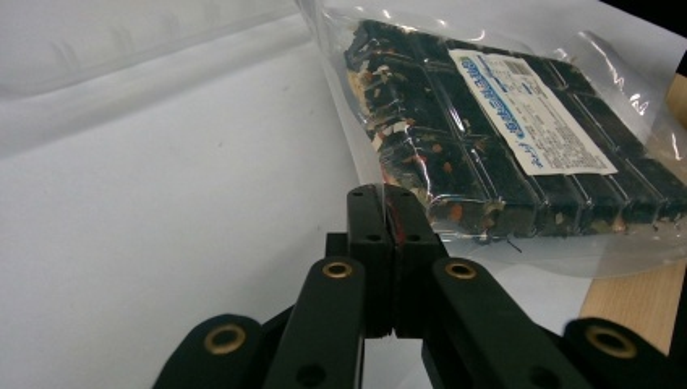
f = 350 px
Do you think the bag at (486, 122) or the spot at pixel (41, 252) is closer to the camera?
the spot at pixel (41, 252)
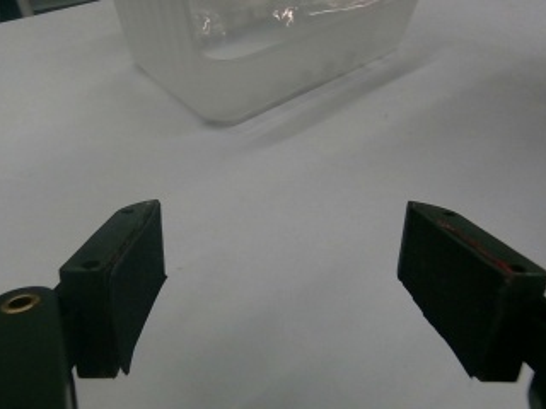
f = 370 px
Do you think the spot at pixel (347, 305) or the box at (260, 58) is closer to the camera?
the spot at pixel (347, 305)
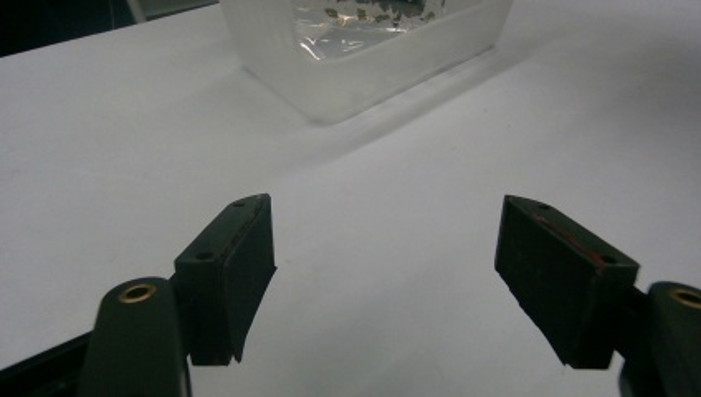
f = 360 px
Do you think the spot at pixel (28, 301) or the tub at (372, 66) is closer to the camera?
the spot at pixel (28, 301)
